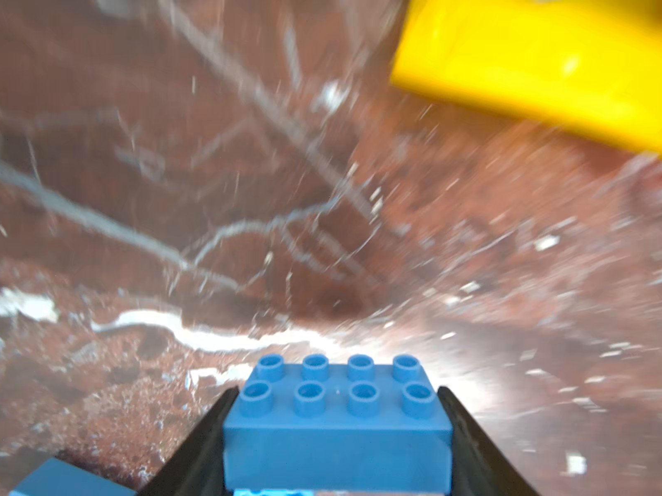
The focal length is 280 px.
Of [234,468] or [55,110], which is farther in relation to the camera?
[55,110]

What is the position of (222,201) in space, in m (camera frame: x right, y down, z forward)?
(-0.053, -0.021, 0.138)

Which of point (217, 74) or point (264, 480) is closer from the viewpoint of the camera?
point (264, 480)

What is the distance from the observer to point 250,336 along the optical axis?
145mm

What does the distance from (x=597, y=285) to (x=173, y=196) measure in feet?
0.708

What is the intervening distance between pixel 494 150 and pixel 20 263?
0.241 metres

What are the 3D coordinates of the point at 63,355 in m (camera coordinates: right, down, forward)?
(-0.139, 0.052, 0.148)

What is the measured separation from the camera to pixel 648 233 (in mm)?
134

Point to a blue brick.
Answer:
(337, 447)

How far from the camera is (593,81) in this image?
0.093 m

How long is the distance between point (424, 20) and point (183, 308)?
154mm

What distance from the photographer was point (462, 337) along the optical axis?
14.2 cm

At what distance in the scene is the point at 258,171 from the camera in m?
0.136

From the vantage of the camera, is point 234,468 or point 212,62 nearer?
point 234,468

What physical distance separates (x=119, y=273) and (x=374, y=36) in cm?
16.4

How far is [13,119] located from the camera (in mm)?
137

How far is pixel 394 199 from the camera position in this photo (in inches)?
5.34

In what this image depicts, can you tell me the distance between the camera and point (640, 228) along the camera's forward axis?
0.134 metres
